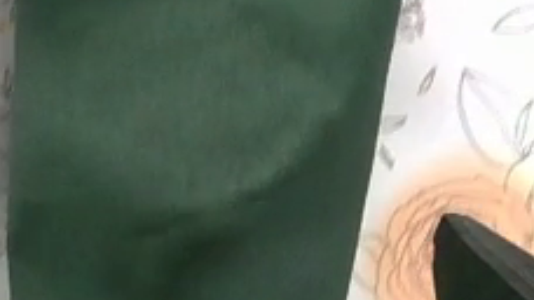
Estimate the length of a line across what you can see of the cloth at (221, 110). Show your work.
Physical size: about 7.1 cm
Opposite edges: (14, 101), (377, 117)
Size in the image = sqrt((377 - 14)^2 + (117 - 101)^2) = 363 px
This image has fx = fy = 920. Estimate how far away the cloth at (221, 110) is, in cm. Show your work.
Depth = focal length * physical size / size in the image = 920 * 7.1 / 363 = 18.0 cm
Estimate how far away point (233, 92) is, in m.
0.173
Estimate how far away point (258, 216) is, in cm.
17.8
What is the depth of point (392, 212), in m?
0.213
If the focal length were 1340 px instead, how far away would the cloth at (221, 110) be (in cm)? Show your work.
Depth = focal length * physical size / size in the image = 1340 * 7.1 / 363 = 26.2 cm
